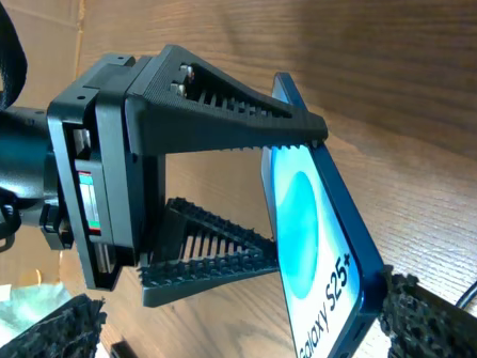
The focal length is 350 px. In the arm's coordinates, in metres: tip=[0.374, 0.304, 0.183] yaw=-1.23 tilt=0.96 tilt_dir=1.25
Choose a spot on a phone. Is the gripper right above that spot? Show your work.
Phone: at (328, 253)
Where the gripper would land: (320, 294)
Offset right in the picture ≈ 0.005 m
Offset up in the picture ≈ 0.015 m
Picture right, in the arm's axes = (cos(yaw), sin(yaw)) = (cos(-1.23), sin(-1.23)) = (0.334, -0.942)
Picture up, in the arm's axes = (-sin(yaw), cos(yaw)) = (0.942, 0.334)
Move = offset right · picture right + offset up · picture up = 0.005 · (0.334, -0.942) + 0.015 · (0.942, 0.334) = (0.016, 0.000) m
Target = tip + move = (0.374, 0.304) + (0.016, 0.000) = (0.390, 0.304) m
Length of the move = √(0.016² + 0.000²) = 0.016 m
Lined up (within 0.02 m)? 0.016 < 0.02, so yes
